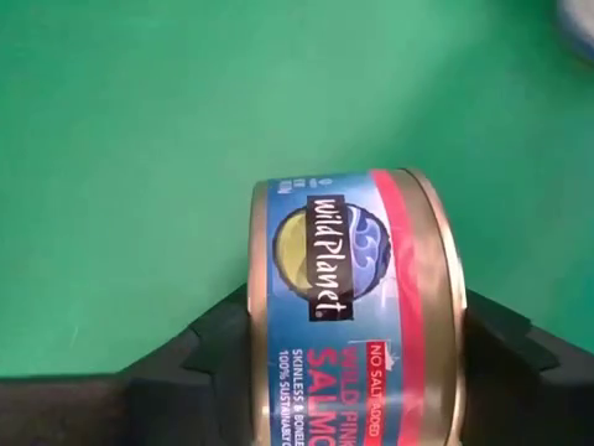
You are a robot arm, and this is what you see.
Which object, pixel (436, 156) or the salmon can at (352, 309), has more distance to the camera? Ranking pixel (436, 156) and the salmon can at (352, 309) by depth, the farther comes out as pixel (436, 156).
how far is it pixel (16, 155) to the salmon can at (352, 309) The 3D distance between pixel (16, 155) and the salmon can at (352, 309) comes to 0.160 m.
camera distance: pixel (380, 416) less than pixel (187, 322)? Yes
